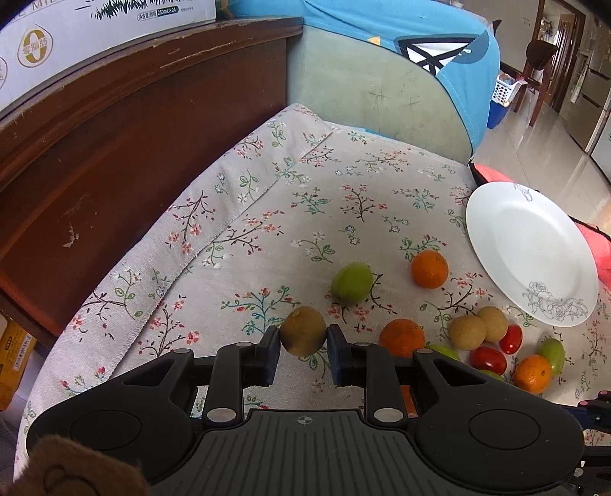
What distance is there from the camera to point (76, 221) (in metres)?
0.15

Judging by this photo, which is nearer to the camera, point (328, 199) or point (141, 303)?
point (141, 303)

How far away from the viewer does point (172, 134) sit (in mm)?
209

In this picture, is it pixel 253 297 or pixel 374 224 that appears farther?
pixel 374 224

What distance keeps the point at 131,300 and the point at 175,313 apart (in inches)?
1.50

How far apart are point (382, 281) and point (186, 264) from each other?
0.16 m

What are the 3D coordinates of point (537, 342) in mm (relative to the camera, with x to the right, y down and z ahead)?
(208, 71, 187)

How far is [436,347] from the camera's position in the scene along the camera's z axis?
0.17 metres

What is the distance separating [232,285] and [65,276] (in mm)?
134

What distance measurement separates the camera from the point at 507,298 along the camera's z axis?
0.714ft

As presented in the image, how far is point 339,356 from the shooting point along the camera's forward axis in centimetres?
10.5

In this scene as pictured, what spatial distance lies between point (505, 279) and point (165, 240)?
307mm

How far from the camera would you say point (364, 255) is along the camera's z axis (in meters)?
0.24

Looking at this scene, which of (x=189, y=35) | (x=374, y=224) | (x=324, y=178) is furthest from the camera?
(x=324, y=178)

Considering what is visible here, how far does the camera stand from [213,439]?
0.05m

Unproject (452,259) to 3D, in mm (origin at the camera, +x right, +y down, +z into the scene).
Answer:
(140, -4, 248)

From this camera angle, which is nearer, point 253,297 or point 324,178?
point 253,297

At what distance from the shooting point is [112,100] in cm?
12.7

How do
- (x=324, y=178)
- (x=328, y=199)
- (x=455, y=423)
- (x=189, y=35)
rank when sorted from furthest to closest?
(x=324, y=178) → (x=328, y=199) → (x=189, y=35) → (x=455, y=423)

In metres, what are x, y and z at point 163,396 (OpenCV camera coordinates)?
(-0.038, 0.035, 0.064)

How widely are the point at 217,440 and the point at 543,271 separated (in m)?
0.34

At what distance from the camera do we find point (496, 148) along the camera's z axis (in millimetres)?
1160

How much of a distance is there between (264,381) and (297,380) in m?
0.08
